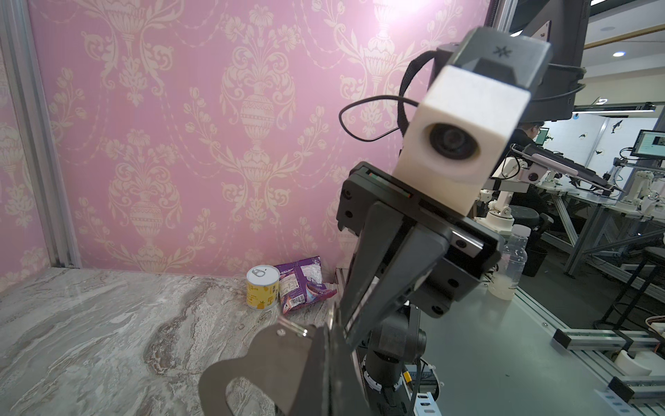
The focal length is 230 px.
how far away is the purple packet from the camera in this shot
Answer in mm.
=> The distance between the camera and the purple packet comes out to 556 mm.
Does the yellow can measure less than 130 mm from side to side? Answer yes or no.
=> yes
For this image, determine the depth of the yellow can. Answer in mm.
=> From the lens, the yellow can is about 547 mm away.
